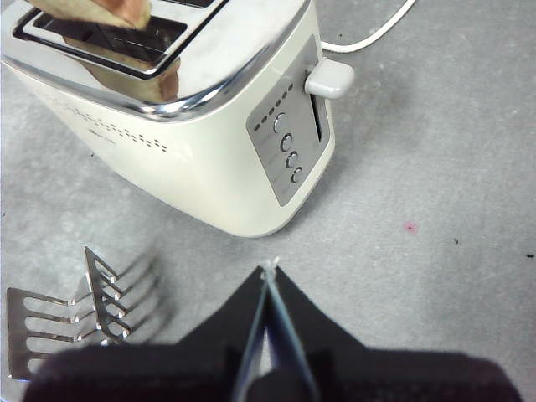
How is the toaster positioned relative to the gripper's fingertips? Answer with x, y, z in millimeters, where the camera axes are x right, y down, z forward. -> (-39, -78, 74)
Find x, y, z, in millimeters, such that the bread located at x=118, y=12 is at the fingertip point plus (x, y, z) along the camera axes x right, y down, z forward. -> (-82, -124, 66)
How far and in which direction is the button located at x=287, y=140 from the gripper's fingertips? Give it as x, y, z in millimeters using camera axes x right, y down, z forward. -> (10, -69, 140)
